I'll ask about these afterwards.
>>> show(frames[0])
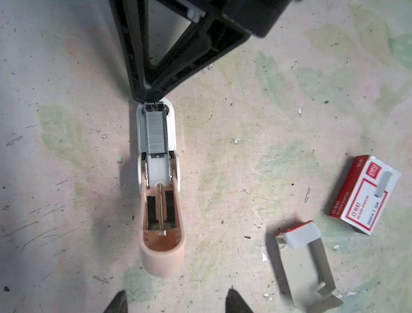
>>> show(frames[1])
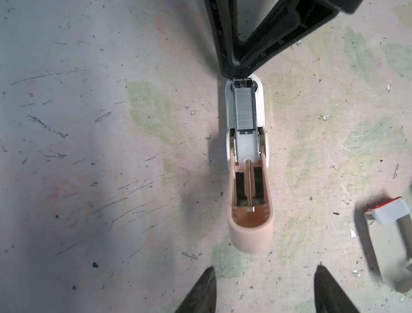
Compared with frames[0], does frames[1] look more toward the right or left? Left.
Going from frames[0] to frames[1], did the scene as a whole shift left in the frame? No.
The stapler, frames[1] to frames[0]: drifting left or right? Left.
